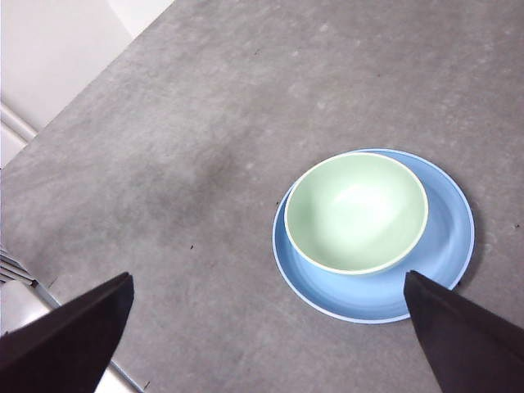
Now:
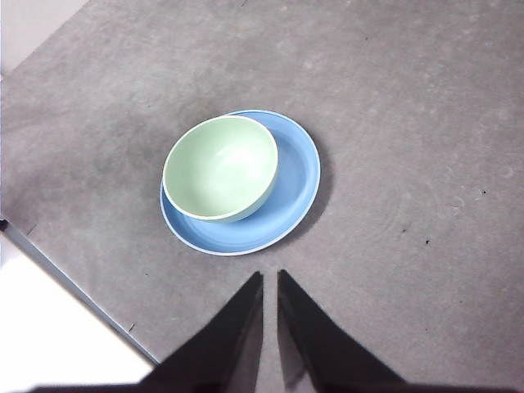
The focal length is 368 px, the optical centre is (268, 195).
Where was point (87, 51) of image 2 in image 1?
[110, 106]
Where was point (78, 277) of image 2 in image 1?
hidden
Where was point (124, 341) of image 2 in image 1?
out of view
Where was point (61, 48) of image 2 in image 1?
[87, 106]
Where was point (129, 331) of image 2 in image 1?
[144, 389]
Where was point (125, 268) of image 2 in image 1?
[141, 320]
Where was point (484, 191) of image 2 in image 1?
[518, 226]
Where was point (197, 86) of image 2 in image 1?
[213, 133]
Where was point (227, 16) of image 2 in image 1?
[240, 65]
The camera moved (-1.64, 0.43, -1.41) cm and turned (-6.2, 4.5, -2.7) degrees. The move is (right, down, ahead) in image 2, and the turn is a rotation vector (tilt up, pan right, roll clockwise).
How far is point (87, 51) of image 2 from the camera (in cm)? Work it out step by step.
In image 1: (110, 106)
Lens distortion: small
Without the rotation = (110, 106) rotated by (6.2, -4.5, 2.7) degrees = (74, 49)
Disparity in x = 74 - 87 = -13 px
Pixels from centre = 74 - 268 = -194 px
Depth = (focal length * move right - pixels from centre * move ahead) / disparity = (368 * (-1.64) - (-194) * (-1.41)) / (-13) = (-603.52 - 273.54) / (-13) = -877.06 / (-13) = 67.5 cm
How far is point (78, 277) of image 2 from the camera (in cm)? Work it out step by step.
In image 1: hidden, so can't triangulate
Estimated depth: about 46.2 cm
